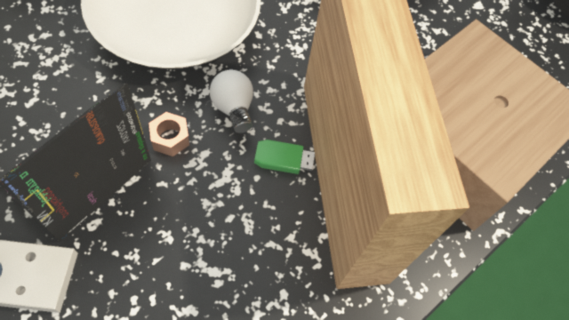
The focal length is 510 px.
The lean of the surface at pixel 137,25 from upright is 90°.
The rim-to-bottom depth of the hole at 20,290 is 0.2 in.
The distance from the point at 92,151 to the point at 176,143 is 2.8 in.
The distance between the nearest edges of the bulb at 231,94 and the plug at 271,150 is 0.4 in.
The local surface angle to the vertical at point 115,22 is 58°.
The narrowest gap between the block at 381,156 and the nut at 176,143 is 3.6 in.
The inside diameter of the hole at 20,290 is 0.2 in.
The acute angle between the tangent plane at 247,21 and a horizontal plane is 50°.
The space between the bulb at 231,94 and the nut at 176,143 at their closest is 0.9 in.
